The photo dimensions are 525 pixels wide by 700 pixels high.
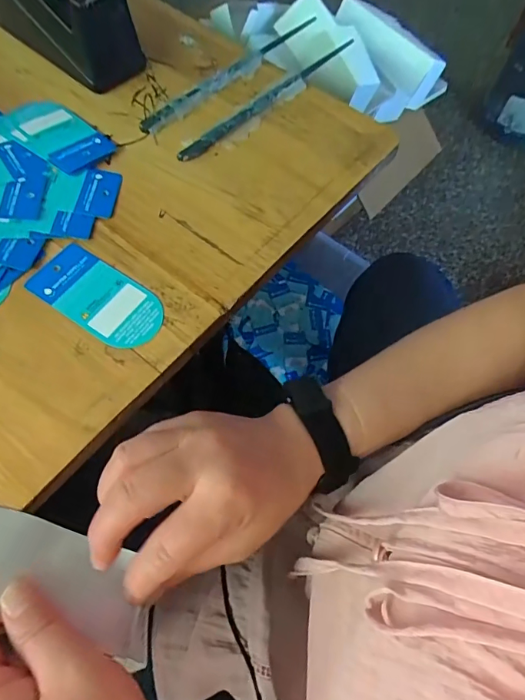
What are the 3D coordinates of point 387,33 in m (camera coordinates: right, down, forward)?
(0.266, -0.678, 0.982)

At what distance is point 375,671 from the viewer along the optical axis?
0.193 m

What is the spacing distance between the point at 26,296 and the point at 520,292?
363 mm

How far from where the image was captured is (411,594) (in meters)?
0.194

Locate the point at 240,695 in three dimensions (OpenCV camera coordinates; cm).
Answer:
(-1.7, 26.9, 35.0)

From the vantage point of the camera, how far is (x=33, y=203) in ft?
1.075

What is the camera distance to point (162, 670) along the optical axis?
0.374m

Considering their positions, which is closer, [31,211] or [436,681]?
[436,681]

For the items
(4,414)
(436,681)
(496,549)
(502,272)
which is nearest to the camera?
(436,681)

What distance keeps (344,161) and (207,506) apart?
0.296 metres

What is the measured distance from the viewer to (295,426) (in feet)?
0.938

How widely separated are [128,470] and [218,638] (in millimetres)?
229

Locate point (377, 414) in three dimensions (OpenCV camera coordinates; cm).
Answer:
(7.5, 4.2, 29.4)

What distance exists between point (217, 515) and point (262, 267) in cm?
17.3

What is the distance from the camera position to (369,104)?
91.7 centimetres

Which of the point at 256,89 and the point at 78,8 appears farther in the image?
the point at 256,89

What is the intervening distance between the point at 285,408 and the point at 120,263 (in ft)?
0.506

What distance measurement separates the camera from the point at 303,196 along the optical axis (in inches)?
14.18

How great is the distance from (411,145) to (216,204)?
84.2cm

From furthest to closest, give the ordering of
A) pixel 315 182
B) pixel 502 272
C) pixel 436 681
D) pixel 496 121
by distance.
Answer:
1. pixel 496 121
2. pixel 502 272
3. pixel 315 182
4. pixel 436 681

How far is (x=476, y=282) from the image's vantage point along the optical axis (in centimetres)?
125.8

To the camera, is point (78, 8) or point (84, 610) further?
point (78, 8)

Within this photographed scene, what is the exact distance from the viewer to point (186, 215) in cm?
34.0
